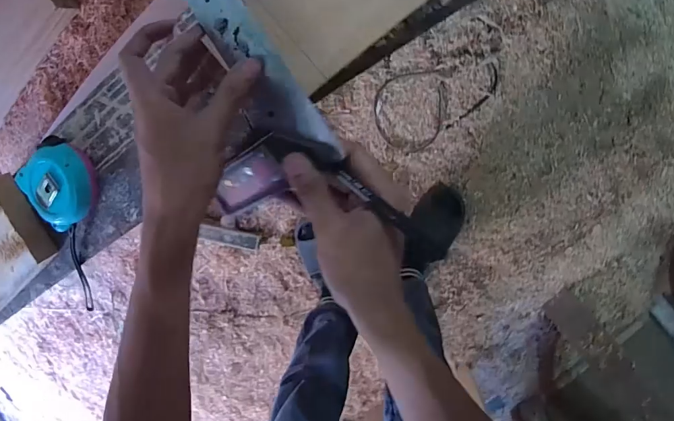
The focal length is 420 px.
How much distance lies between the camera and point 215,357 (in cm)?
114.9

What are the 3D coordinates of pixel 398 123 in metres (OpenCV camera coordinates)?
(0.136, -0.186, 0.885)

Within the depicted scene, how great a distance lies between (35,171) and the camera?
0.314 m

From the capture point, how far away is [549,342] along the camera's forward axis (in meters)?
0.993

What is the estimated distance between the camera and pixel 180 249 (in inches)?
9.99

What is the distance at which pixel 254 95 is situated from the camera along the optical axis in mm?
273

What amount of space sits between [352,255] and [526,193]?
0.774 m

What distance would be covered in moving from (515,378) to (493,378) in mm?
71

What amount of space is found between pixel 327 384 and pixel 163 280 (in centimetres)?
49.5

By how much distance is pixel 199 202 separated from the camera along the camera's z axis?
25.1 centimetres

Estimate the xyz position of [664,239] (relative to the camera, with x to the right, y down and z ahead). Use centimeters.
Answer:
(91.4, 11.4, 88.9)

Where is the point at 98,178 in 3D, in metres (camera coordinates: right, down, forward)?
(-0.227, -0.026, 0.351)

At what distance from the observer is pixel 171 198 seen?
23.8 cm

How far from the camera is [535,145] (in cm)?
86.9

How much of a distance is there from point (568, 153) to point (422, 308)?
1.610 feet

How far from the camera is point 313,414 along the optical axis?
0.582 meters
